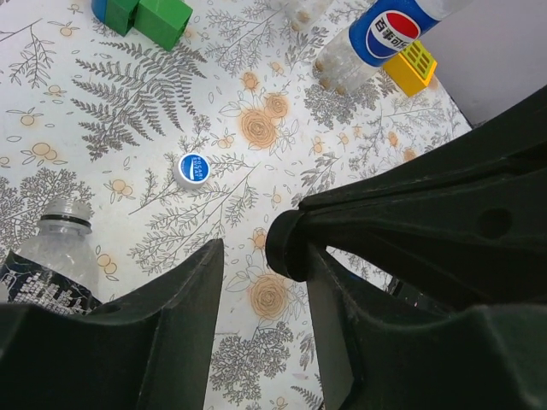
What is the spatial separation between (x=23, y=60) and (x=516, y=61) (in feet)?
2.18

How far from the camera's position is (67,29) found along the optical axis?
280 millimetres

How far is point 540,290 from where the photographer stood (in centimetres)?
9.5

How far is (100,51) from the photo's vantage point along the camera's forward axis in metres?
0.29

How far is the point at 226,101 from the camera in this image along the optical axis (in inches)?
13.46

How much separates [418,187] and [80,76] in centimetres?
28.4

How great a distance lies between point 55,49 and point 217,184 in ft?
0.57

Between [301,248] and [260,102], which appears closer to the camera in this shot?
[301,248]

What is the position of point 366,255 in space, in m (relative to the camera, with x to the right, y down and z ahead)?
(0.042, 0.020, 0.140)

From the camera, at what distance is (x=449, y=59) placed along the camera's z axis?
0.58 metres

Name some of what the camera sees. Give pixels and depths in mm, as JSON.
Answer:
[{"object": "uncapped bottle", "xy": [51, 256], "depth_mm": 193}]

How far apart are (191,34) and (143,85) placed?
3.35 inches

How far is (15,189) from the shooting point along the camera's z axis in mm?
236

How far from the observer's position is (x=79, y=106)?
10.65 inches

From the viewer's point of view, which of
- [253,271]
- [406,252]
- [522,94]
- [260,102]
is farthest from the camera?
[522,94]

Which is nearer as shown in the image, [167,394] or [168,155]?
[167,394]

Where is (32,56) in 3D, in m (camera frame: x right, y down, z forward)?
(-0.185, -0.120, 0.262)

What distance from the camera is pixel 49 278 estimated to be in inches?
7.35
